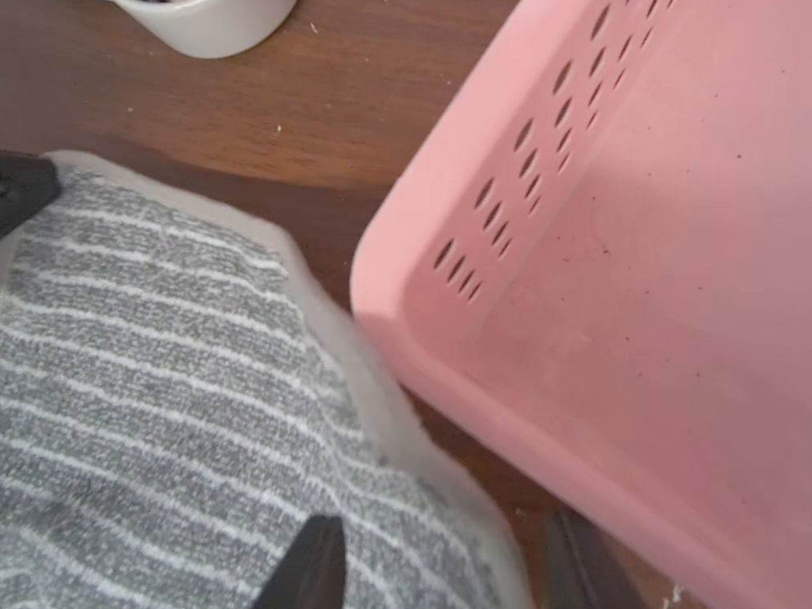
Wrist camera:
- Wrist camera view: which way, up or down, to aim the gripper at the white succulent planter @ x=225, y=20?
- The gripper should go up.
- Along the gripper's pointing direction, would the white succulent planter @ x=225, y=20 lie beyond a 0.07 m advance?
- yes
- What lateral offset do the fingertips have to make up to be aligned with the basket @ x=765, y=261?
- Estimate: 0.110 m to the right.
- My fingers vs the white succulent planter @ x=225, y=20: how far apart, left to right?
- It's 0.076 m to the left.
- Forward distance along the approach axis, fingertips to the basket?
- Still 0.089 m.
